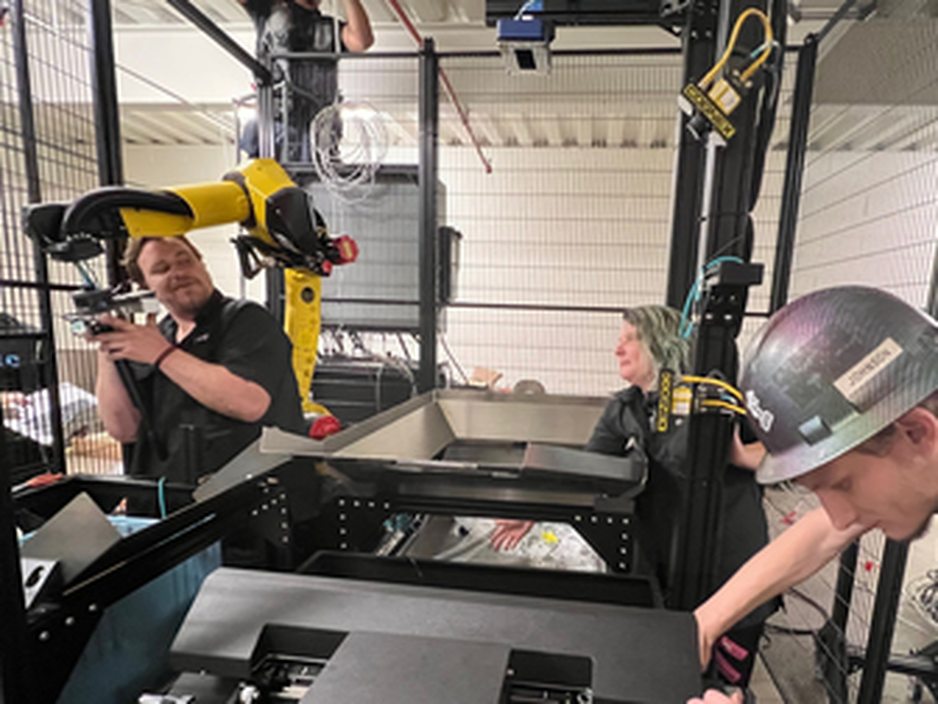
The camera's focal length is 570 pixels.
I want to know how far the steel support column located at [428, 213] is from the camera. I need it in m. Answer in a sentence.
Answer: Along the camera's viewing axis, the steel support column located at [428, 213] is 2.43 metres out.
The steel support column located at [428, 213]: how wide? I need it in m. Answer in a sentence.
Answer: Measured across, the steel support column located at [428, 213] comes to 0.06 metres.
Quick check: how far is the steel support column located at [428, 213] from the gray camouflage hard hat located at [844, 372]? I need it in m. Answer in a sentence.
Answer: The steel support column located at [428, 213] and the gray camouflage hard hat located at [844, 372] are 1.98 metres apart.
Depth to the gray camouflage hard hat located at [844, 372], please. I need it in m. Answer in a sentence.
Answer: Along the camera's viewing axis, the gray camouflage hard hat located at [844, 372] is 0.74 metres out.
